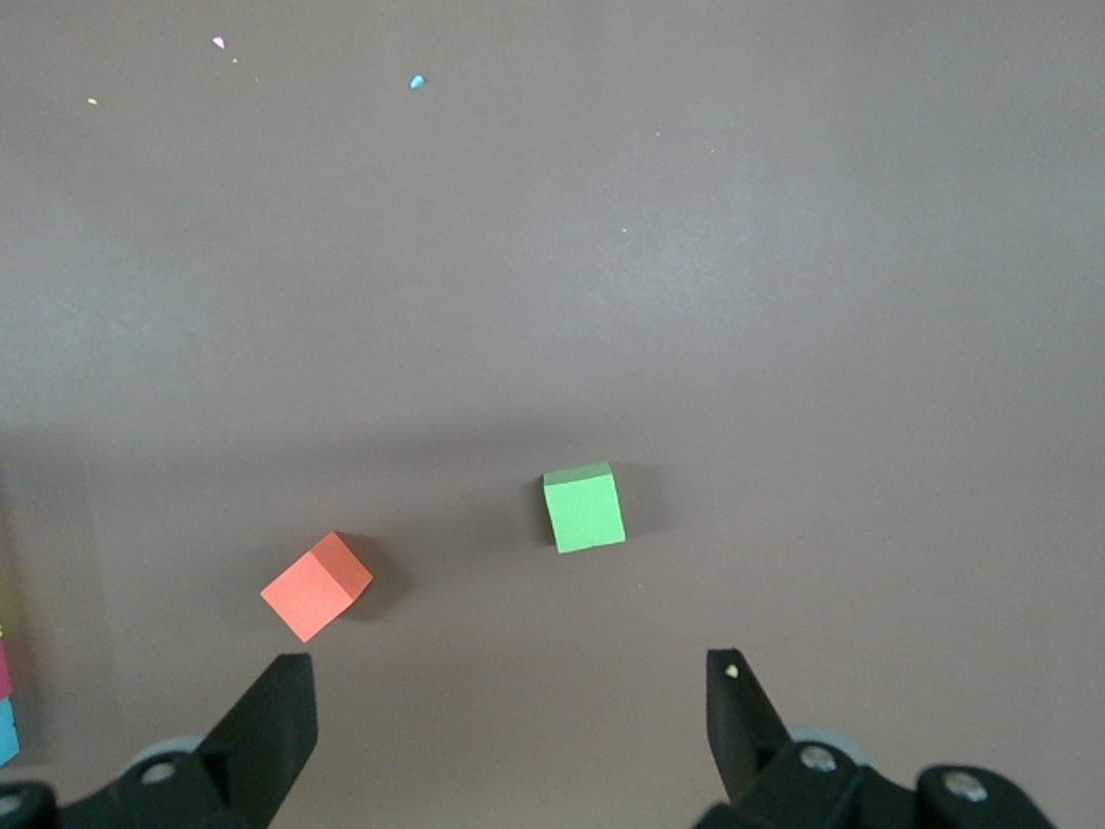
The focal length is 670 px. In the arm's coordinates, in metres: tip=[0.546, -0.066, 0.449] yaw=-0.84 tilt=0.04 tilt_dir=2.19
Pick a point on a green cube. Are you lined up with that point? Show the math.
Green cube: pixel (580, 496)
Going straight down, the gripper lands at: (561, 427)
Error right in the image ≈ 0.018 m
Error up in the image ≈ -0.051 m
Image right, in the arm's axes = (cos(yaw), sin(yaw)) = (cos(-0.84), sin(-0.84)) = (0.667, -0.745)
Image up, in the arm's axes = (-sin(yaw), cos(yaw)) = (0.745, 0.667)
Move = error right · image right + error up · image up = 0.018 · (0.667, -0.745) + (-0.051) · (0.745, 0.667) = (-0.026, -0.047) m
New position = tip + move = (0.546, -0.066) + (-0.026, -0.047) = (0.520, -0.113) m
Distance to move = √((-0.026)² + (-0.047)²) = 0.054 m
Lined up (within 0.02 m)? 0.054 ≥ 0.02, so no
